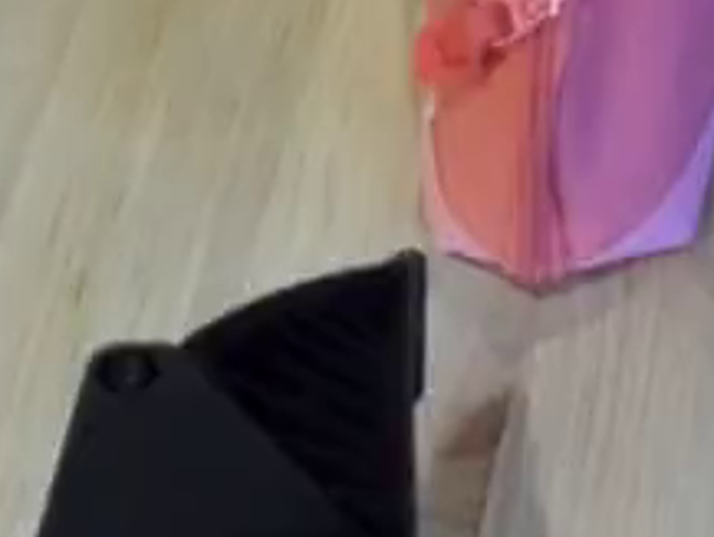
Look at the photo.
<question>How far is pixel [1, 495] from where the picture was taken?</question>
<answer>Roughly 378 mm from the viewpoint.</answer>
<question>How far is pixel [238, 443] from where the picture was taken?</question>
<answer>Roughly 123 mm from the viewpoint.</answer>
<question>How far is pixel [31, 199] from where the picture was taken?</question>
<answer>Roughly 410 mm from the viewpoint.</answer>
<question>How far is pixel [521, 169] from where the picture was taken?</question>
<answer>Roughly 291 mm from the viewpoint.</answer>
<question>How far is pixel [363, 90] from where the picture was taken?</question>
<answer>Roughly 386 mm from the viewpoint.</answer>
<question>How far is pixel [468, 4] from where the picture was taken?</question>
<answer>Roughly 282 mm from the viewpoint.</answer>
